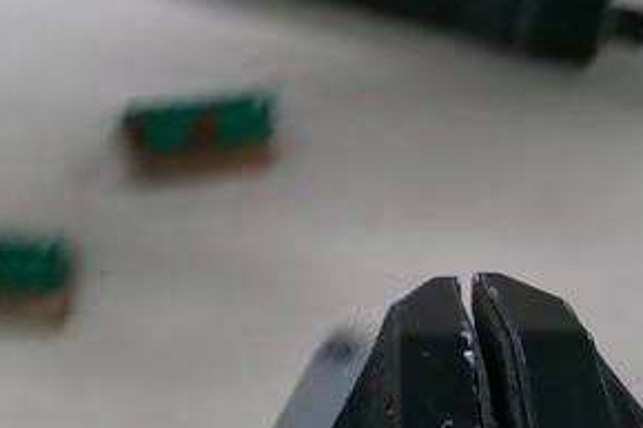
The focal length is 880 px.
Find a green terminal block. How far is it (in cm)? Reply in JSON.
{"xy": [222, 129], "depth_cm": 26.7}
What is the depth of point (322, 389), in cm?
16.9
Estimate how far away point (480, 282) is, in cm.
8.9
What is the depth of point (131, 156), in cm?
27.4
